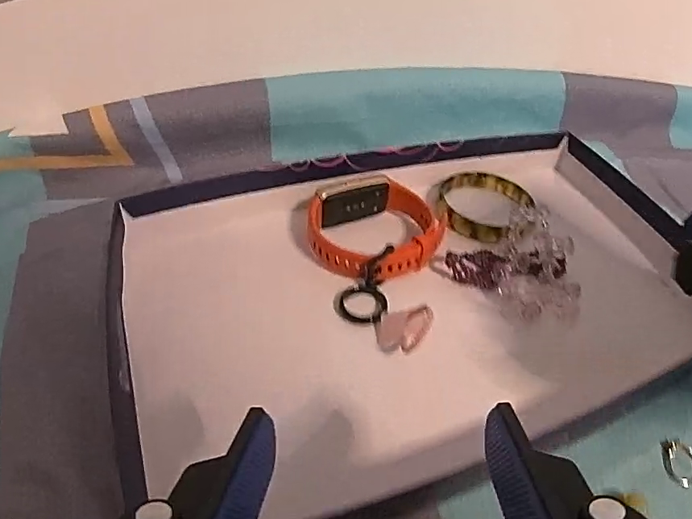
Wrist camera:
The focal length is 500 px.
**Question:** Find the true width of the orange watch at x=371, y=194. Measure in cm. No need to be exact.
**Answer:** 7

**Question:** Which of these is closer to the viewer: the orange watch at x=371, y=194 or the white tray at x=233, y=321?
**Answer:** white tray

